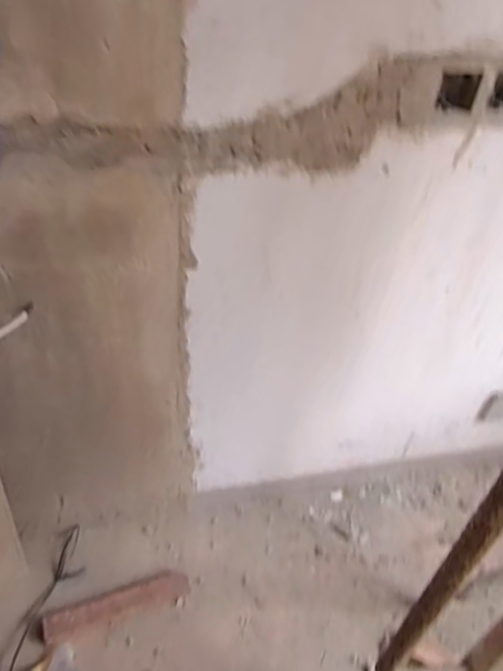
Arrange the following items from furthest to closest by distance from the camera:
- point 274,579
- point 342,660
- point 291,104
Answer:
point 274,579
point 342,660
point 291,104

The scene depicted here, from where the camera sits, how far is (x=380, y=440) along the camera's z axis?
1539 millimetres

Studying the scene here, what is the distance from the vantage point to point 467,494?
63.94 inches

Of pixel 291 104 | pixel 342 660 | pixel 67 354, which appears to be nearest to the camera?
pixel 291 104

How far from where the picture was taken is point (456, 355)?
1330 millimetres

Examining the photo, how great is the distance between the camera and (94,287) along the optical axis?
0.99 meters

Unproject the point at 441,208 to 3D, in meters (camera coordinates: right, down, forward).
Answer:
(0.342, -0.228, 1.033)

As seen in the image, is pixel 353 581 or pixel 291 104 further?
pixel 353 581

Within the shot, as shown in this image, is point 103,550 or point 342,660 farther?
point 103,550

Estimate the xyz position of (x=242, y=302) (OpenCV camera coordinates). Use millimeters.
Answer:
(-17, -61, 1076)

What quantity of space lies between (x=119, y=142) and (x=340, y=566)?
1.16 m

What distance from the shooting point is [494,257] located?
3.735 ft

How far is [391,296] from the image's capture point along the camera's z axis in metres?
1.18

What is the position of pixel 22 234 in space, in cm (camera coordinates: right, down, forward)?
(-35.4, -15.5, 87.6)

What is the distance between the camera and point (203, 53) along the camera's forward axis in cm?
76.3

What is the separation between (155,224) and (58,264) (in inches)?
6.84

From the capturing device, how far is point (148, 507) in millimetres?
1482

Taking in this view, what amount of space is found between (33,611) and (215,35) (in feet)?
4.10

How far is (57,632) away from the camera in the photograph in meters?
1.27

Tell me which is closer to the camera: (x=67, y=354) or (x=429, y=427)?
(x=67, y=354)

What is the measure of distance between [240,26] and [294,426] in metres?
0.92

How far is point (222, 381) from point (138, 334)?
0.23 m

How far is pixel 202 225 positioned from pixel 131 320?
0.771ft
